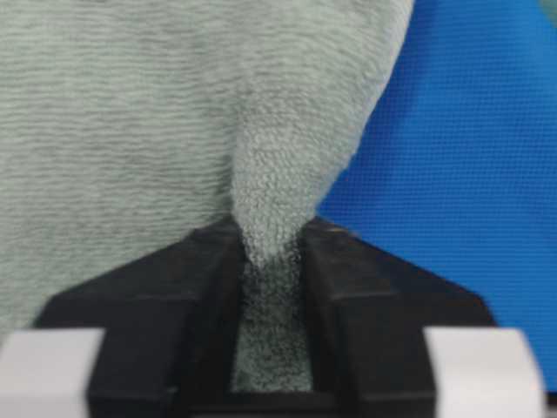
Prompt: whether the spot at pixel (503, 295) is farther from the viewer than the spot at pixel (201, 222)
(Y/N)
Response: N

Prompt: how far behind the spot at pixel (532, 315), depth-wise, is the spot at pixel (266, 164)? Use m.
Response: around 0.031 m

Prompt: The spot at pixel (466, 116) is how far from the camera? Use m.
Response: around 0.127 m

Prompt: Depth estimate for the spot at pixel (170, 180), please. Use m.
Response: around 0.133 m

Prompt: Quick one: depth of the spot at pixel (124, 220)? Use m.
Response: around 0.134 m

